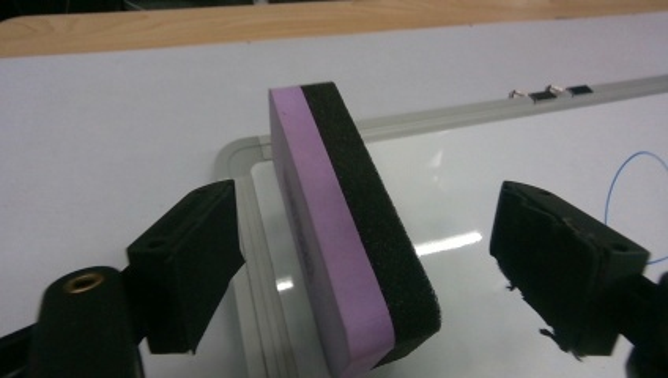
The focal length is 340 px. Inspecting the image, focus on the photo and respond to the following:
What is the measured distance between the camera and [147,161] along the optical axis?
0.614 ft

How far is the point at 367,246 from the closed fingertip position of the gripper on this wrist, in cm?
1.6

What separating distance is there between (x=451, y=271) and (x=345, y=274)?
79mm

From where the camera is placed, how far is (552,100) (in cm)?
23.3

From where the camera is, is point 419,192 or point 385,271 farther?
point 419,192

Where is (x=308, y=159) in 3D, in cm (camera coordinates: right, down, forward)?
(-0.9, -1.0, 11.8)

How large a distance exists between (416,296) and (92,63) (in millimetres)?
259

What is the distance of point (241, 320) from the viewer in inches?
5.24

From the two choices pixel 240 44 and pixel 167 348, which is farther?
pixel 240 44

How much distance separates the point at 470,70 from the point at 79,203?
0.27 metres

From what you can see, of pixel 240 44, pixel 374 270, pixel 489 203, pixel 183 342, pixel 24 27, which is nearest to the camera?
pixel 183 342

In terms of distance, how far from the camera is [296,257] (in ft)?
0.50

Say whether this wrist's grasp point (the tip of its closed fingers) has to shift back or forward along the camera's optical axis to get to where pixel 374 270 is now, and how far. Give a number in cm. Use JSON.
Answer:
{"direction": "back", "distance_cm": 1.7}

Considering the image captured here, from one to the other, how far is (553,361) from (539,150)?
0.397 ft

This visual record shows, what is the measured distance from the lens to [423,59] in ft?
0.88

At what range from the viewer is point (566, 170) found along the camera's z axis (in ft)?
0.65

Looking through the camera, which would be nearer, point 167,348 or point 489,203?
point 167,348

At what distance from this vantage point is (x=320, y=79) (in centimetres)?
24.0

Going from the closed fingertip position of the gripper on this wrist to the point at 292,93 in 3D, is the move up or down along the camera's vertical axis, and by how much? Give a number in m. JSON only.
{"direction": "up", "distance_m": 0.046}

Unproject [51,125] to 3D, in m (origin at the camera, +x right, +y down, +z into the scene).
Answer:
(-0.164, -0.037, 0.197)

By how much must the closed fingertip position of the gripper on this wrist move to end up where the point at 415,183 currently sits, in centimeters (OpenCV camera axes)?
(3.3, -1.1, 6.8)

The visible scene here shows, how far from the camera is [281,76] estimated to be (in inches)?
9.42

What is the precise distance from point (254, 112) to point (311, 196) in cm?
12.6

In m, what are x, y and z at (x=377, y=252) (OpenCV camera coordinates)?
(0.013, 0.018, 0.099)

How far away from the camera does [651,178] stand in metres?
0.20

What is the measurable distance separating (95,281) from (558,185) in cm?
21.4

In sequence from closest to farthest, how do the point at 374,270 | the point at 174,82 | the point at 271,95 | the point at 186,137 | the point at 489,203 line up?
1. the point at 374,270
2. the point at 271,95
3. the point at 489,203
4. the point at 186,137
5. the point at 174,82
